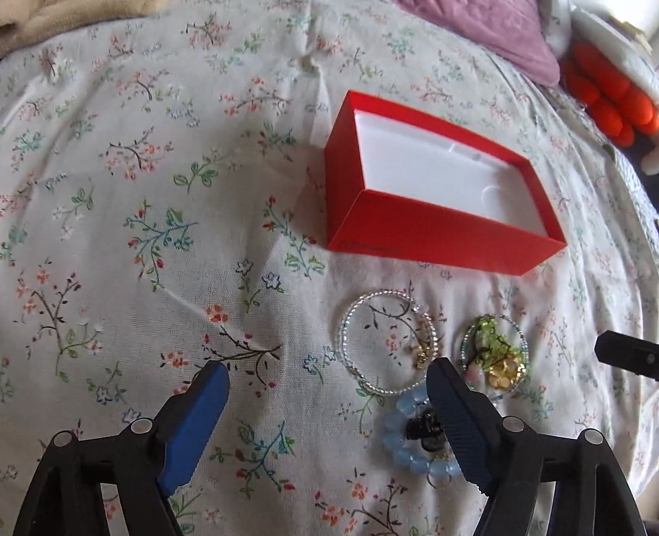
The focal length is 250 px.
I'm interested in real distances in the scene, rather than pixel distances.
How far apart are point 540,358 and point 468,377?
84 mm

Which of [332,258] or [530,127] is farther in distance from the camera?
[530,127]

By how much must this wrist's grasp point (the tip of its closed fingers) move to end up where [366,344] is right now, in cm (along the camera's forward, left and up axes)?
(3.9, -2.1, -0.4)

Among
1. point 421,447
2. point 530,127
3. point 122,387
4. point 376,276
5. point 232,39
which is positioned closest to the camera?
point 122,387

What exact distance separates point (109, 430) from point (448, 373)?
0.511ft

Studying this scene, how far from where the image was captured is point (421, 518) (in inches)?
5.04

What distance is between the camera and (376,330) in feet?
0.570

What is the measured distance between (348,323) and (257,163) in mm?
120

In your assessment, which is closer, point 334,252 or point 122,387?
point 122,387

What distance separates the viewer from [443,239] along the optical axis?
6.98 inches

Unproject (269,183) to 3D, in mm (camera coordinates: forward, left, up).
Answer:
(184, 39, 60)

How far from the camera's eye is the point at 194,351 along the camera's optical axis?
0.136m

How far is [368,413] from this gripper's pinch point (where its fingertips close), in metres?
0.051

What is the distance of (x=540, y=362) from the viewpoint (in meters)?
0.198

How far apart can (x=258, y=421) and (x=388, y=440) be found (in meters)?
0.073

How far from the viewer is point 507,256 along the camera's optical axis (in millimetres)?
197

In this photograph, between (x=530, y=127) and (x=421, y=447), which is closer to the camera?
(x=421, y=447)

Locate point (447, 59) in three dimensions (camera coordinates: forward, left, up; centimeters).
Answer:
(31.9, -16.5, 30.5)

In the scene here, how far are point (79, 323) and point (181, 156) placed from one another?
0.126m

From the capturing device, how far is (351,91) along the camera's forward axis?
0.574 ft

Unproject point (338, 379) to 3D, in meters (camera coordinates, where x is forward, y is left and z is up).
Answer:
(0.156, -0.004, -0.055)

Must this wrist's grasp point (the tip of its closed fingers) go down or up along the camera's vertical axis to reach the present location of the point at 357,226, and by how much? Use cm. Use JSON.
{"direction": "up", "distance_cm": 6.3}

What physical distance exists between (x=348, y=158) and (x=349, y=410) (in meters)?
0.139

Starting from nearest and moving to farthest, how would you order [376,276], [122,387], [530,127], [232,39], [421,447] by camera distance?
[122,387] → [421,447] → [376,276] → [232,39] → [530,127]

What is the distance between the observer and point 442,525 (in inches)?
4.97

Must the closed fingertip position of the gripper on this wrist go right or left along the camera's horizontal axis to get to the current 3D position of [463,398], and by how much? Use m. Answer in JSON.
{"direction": "right", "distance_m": 0.041}

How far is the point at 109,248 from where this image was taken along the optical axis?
0.464 feet
